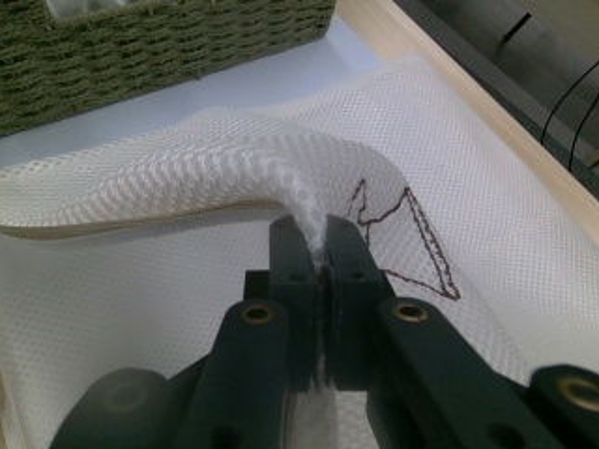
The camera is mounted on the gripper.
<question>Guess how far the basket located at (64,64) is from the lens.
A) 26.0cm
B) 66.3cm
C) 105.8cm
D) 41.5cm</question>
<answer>A</answer>
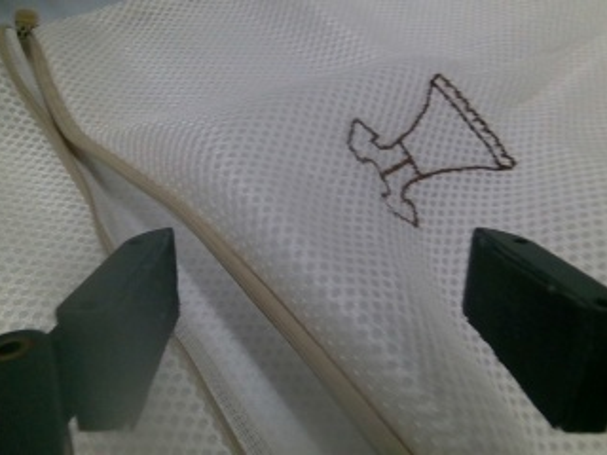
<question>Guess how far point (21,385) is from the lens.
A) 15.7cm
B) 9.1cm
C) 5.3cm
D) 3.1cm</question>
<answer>C</answer>
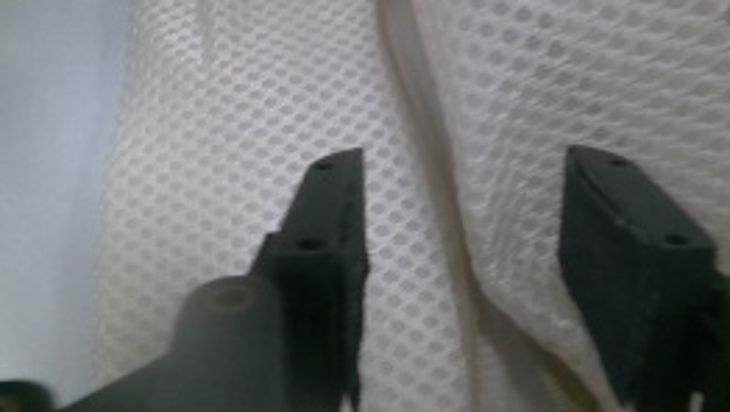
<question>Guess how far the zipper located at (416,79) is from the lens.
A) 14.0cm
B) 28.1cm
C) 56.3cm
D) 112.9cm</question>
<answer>A</answer>
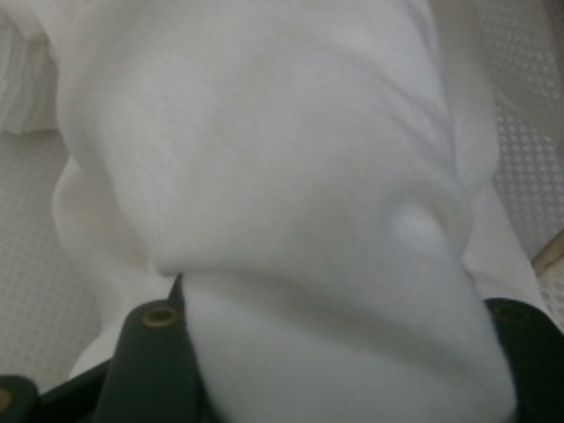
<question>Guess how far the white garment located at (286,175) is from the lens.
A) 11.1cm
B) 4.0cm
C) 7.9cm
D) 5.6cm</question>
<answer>C</answer>
